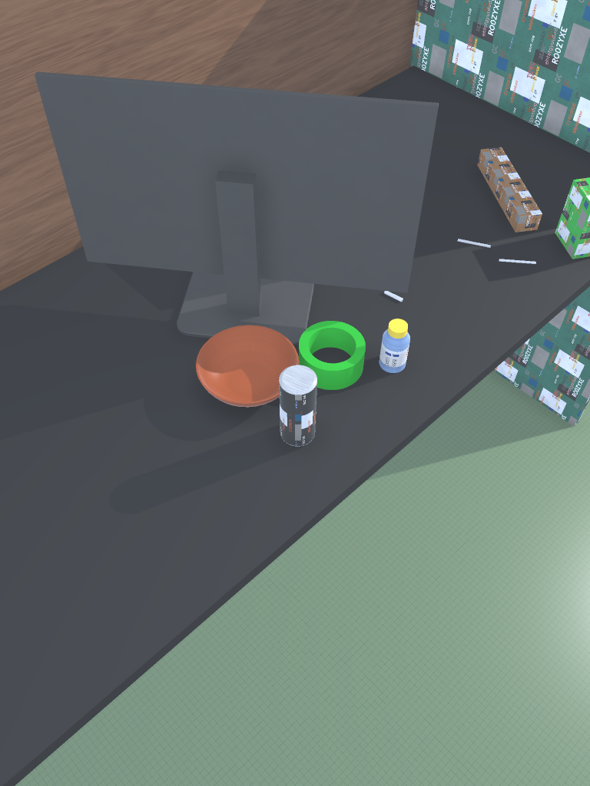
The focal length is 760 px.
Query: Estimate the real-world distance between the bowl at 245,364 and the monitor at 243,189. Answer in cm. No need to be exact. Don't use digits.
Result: twenty-nine centimetres
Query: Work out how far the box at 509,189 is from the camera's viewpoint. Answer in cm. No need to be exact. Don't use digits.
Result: one hundred forty-six centimetres
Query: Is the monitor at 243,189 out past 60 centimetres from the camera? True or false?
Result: true
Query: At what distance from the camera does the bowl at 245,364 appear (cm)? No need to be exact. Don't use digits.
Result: one hundred twenty-three centimetres
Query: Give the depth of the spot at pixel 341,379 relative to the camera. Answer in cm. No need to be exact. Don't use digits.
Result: one hundred nineteen centimetres
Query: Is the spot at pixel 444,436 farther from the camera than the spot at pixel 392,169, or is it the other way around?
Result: the spot at pixel 444,436
